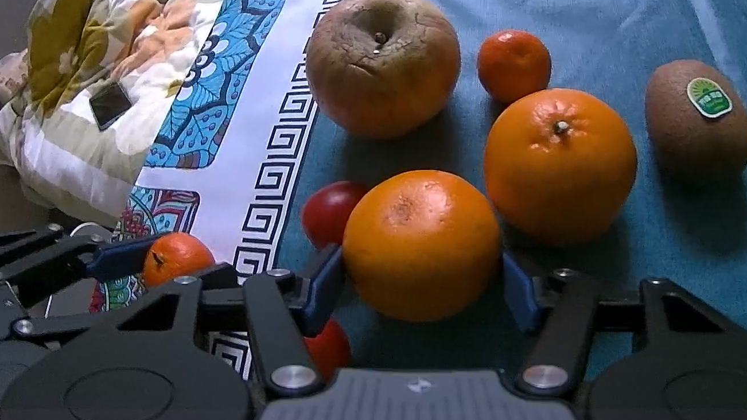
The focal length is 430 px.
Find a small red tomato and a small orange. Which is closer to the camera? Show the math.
Small red tomato: pixel (324, 216), depth ≈ 17.6 cm
Small orange: pixel (423, 237), depth ≈ 11.9 cm
Comparison: 11.9 < 17.6
Closer to the camera: small orange
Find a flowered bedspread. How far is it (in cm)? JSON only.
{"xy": [129, 7], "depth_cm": 74.2}
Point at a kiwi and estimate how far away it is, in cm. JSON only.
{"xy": [697, 149], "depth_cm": 14.5}
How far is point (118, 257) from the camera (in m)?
0.160
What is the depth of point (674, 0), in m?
0.226
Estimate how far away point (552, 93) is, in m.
0.156
